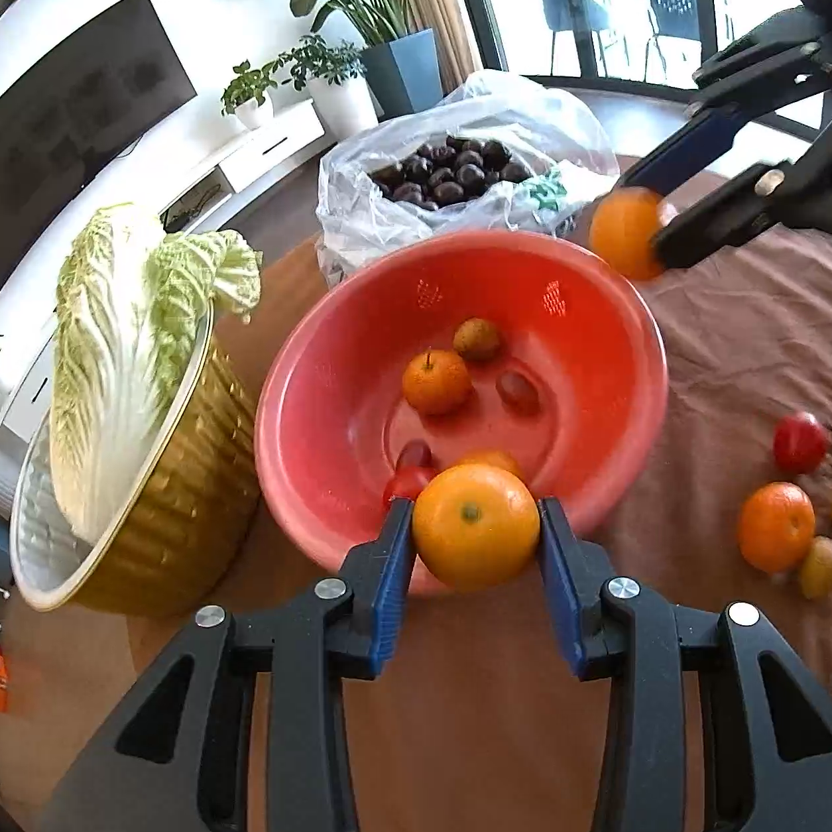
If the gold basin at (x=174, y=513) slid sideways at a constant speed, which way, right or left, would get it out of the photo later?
Right
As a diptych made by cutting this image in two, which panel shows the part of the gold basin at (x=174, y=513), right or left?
Left
